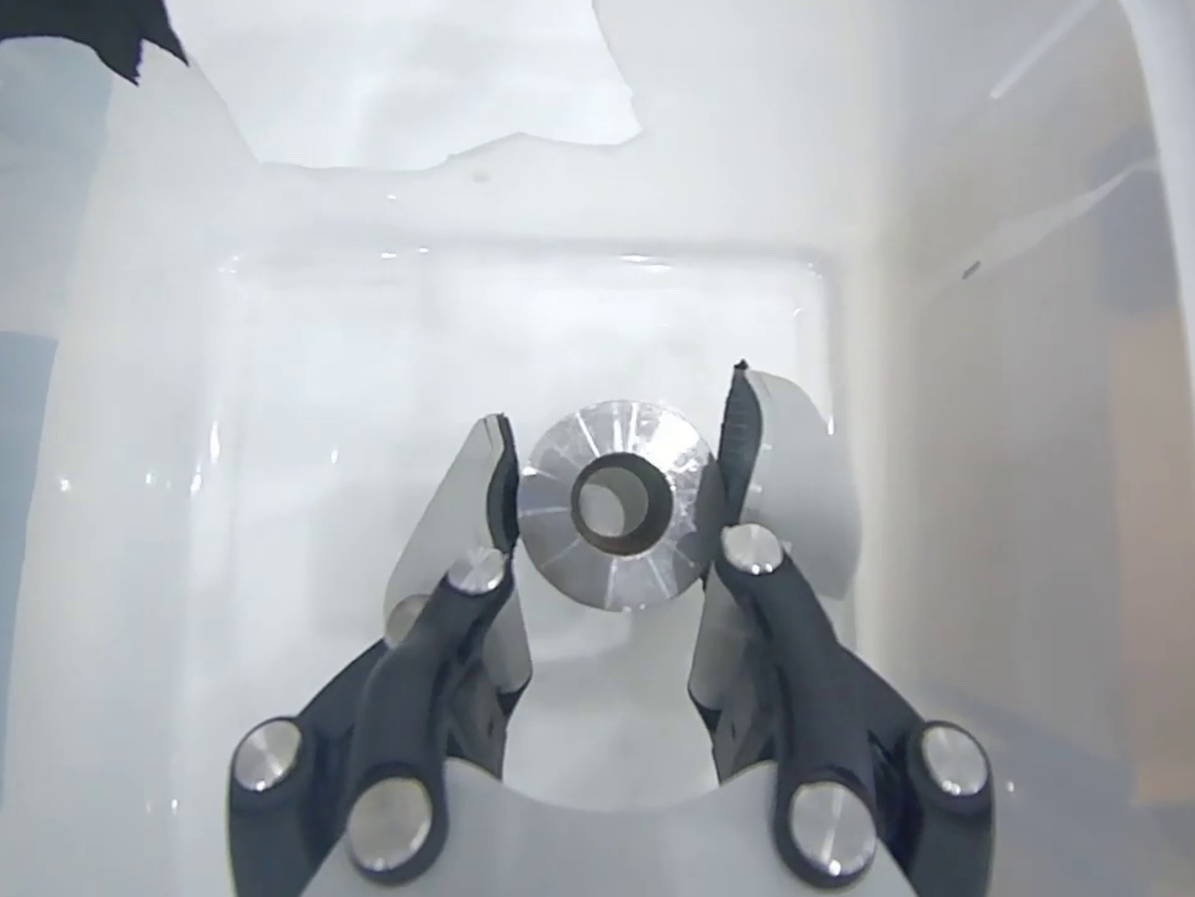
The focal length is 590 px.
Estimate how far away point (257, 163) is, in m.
0.125
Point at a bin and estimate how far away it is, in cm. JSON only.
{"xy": [929, 169], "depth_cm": 12.0}
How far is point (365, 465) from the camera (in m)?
0.154
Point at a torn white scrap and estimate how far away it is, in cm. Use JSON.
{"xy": [380, 56], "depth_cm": 9.6}
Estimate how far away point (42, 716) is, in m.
0.138
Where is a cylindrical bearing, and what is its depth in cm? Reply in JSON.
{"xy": [622, 495], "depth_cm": 10.7}
